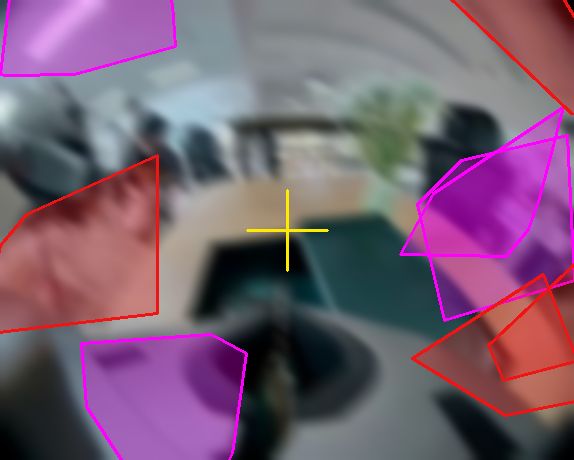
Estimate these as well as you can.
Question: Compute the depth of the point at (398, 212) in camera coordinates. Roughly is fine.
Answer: 39 cm

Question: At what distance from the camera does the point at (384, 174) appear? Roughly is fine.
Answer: 22 cm

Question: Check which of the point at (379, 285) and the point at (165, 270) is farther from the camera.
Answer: the point at (165, 270)

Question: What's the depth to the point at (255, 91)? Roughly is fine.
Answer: 336 cm

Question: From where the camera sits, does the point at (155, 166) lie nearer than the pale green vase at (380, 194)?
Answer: no

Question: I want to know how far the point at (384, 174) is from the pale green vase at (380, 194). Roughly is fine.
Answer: 3 cm

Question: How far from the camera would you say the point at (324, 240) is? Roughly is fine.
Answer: 18 cm

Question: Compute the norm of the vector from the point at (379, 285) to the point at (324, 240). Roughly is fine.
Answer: 8 cm

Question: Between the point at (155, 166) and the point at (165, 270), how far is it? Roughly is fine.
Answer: 137 cm

